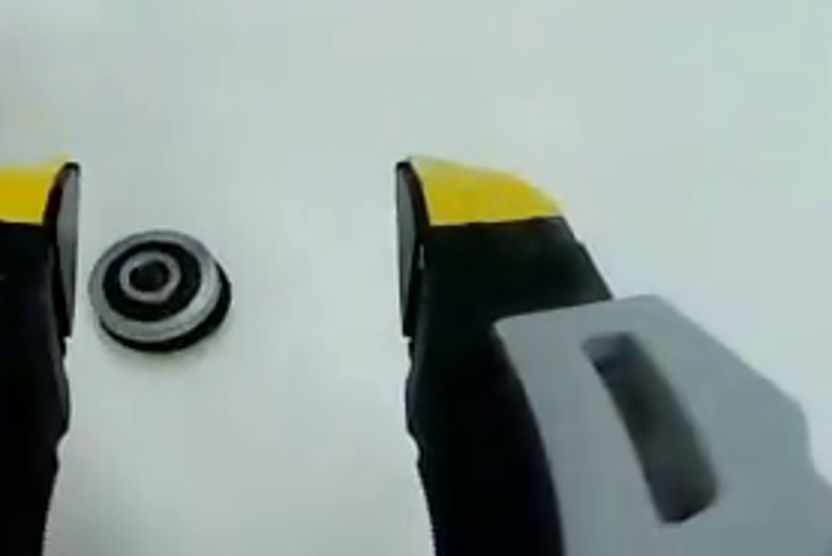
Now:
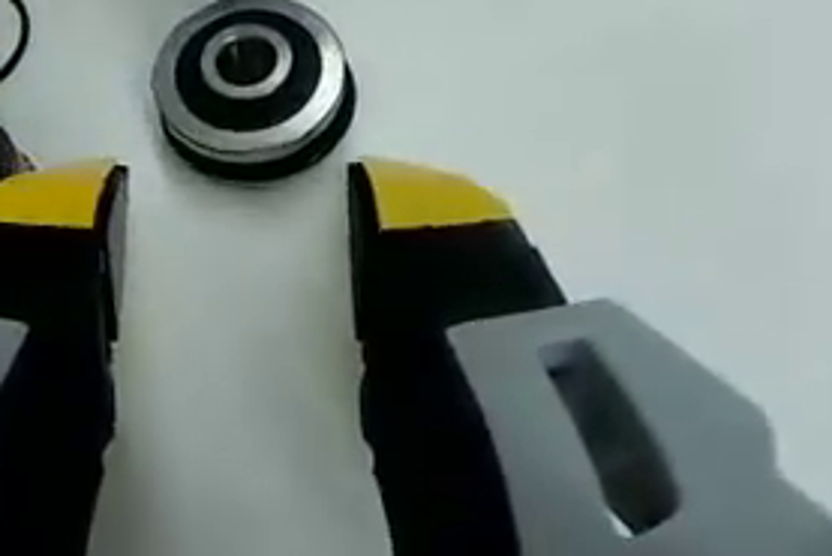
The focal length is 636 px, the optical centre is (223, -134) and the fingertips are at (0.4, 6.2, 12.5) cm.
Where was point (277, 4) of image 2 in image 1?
[173, 236]
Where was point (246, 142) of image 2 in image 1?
[151, 328]
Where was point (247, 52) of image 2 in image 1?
[151, 271]
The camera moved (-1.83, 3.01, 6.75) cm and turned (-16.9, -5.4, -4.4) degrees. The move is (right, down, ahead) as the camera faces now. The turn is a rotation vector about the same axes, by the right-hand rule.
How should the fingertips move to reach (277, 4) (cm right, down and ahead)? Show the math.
Same point in image 1: (173, 236)
Lens distortion: too large to triangulate
Depth ~ 14.0 cm
Right of the camera = (x - centre x) * depth / focal length = (277 - 223) * 14.0 / 636 = 1.2 cm
Down from the camera = (y - centre y) * depth / focal length = (4 - (-134)) * 14.0 / 636 = 3.0 cm
Offset = (right, down, depth) - fingertips = (1.2, 3.0, 14.0) - (0.4, 6.2, 12.5) = (0.8, -3.2, 1.5) cm
If I closed now, would that point be between the fingertips? no
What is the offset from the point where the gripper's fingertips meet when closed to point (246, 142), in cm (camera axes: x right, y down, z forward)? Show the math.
Same point in image 1: (151, 328)
Lens distortion: too large to triangulate
Depth ~ 11.6 cm
Right of the camera ~ 0.4 cm
Down from the camera ~ 5.4 cm
Offset = (right, down, depth) - fingertips = (0.4, 5.4, 11.6) - (0.4, 6.2, 12.5) = (0.0, -0.8, -0.9) cm
If I closed now, would that point be between the fingertips? yes
